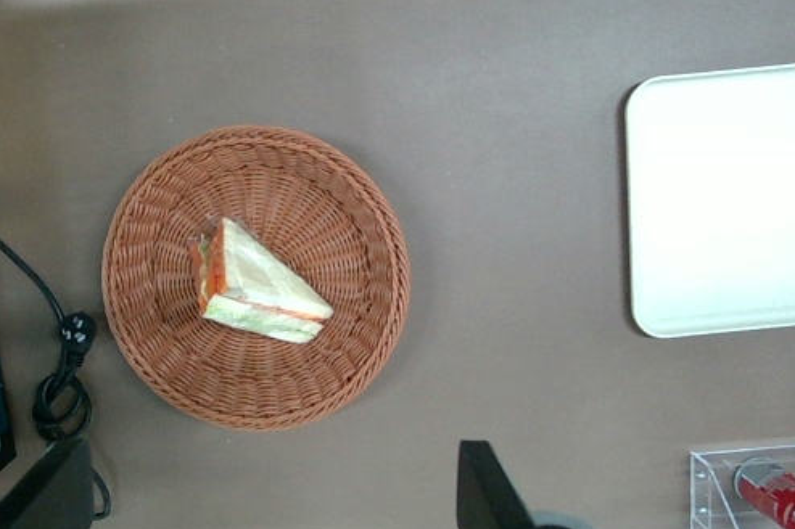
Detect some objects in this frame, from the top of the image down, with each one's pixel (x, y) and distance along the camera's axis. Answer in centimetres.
- brown wicker basket: [316, 208], 62.1 cm
- sandwich: [242, 285], 52.2 cm

